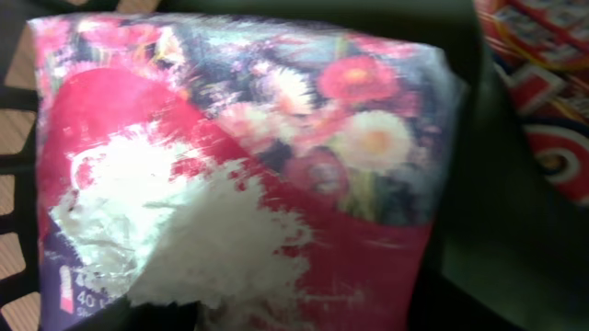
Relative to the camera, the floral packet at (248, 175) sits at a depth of 67 millimeters.
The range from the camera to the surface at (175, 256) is 68 millimeters.
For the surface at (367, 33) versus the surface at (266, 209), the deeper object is the surface at (367, 33).
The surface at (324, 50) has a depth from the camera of 66 millimeters.
